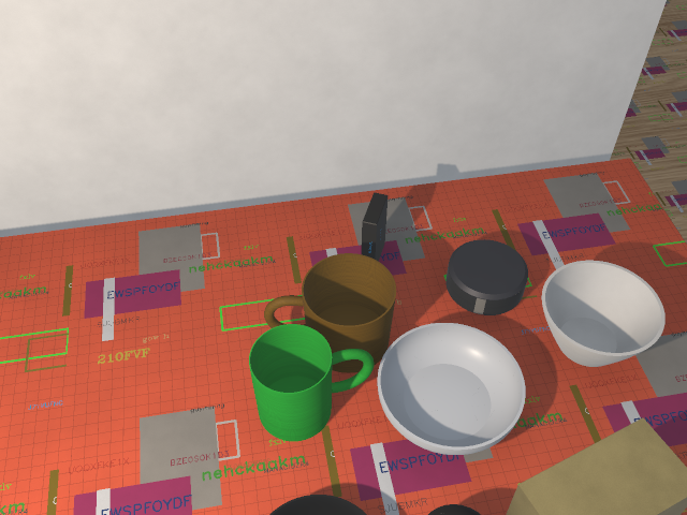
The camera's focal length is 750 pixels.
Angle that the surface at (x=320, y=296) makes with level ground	88 deg
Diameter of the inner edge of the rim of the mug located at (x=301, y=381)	7.1 centimetres
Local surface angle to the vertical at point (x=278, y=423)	1 deg
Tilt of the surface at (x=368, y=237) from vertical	0 deg
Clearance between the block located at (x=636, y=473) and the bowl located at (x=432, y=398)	6.1 centimetres
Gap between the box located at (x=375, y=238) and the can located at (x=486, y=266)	7.9 centimetres
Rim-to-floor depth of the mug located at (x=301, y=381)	8.4 centimetres
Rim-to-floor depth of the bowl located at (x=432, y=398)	3.3 centimetres
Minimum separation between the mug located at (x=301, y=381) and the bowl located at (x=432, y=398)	0.5 centimetres
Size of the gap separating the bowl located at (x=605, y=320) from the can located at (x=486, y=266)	3.0 centimetres
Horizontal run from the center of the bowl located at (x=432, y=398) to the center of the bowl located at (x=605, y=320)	17.0 centimetres
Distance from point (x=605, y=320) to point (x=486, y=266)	13.6 centimetres
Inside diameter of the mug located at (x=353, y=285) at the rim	8.8 centimetres
